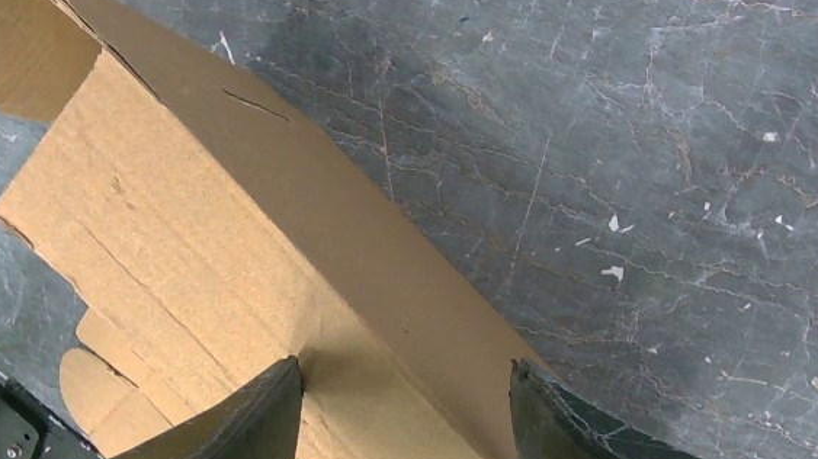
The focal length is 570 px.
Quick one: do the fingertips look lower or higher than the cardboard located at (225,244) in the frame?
Lower.
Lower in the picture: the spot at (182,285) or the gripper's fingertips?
The gripper's fingertips.
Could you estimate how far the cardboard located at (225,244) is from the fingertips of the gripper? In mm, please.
Approximately 56 mm.
